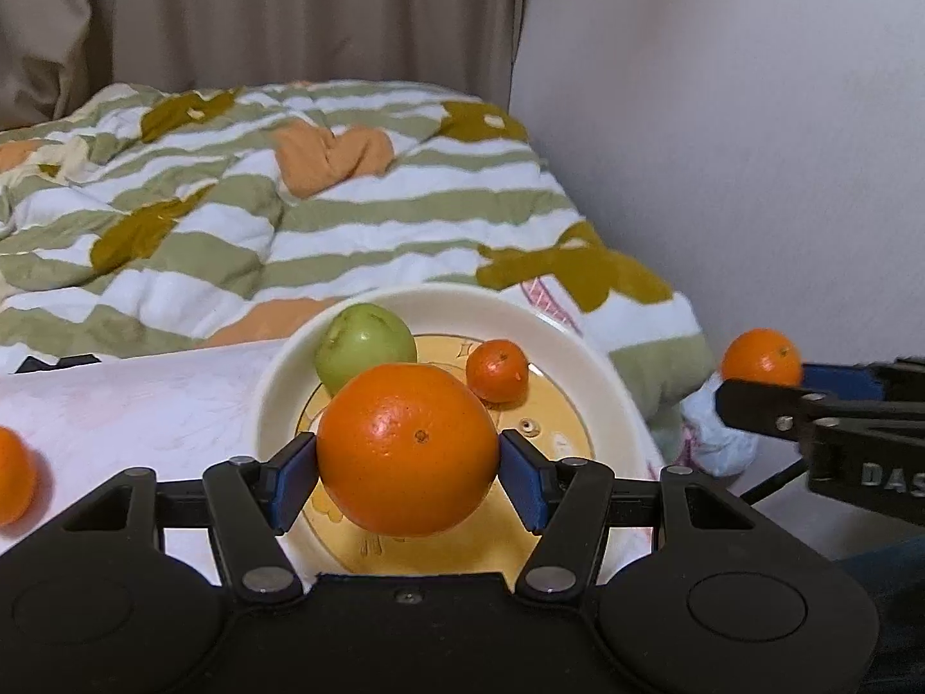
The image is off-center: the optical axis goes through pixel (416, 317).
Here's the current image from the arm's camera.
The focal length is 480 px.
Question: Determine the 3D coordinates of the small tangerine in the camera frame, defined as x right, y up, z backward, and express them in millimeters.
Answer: [47, -20, -256]

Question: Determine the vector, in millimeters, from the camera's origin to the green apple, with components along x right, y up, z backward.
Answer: [-23, -4, -237]

